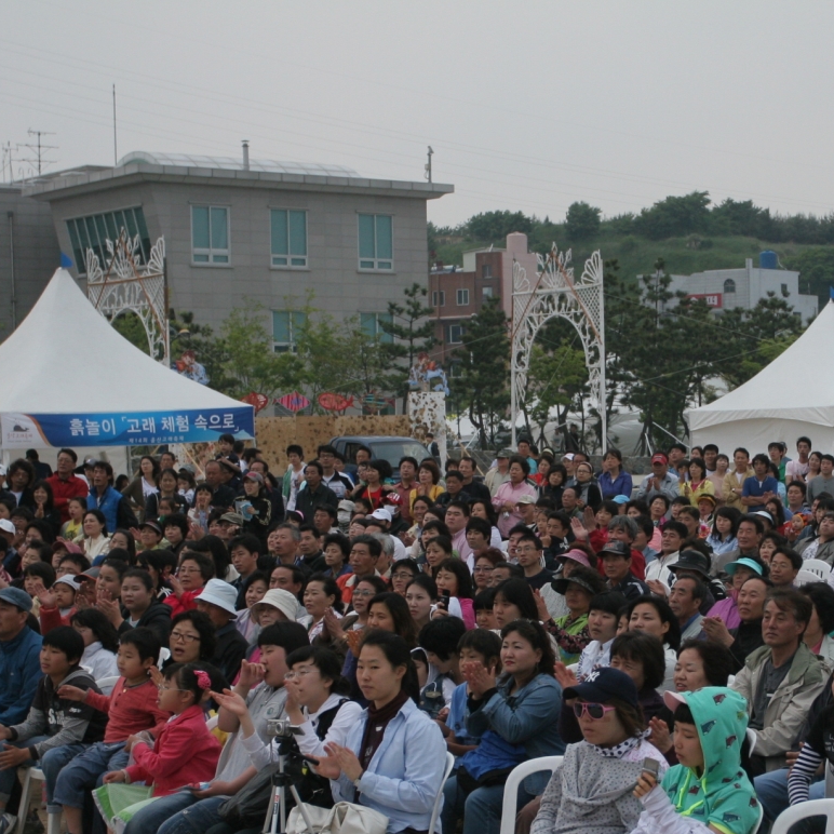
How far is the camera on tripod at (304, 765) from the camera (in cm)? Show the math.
Edge pixels: (277, 719), (315, 790)
Actual size ≈ 28.8 cm
Apparent size = √((315 − 277)² + (790 − 719)²) = 81 px
Focal length ≈ 1470 px
Distance from the camera = focal length × actual size ÷ apparent size = 1470 × 28.8 ÷ 81 = 522.7 cm
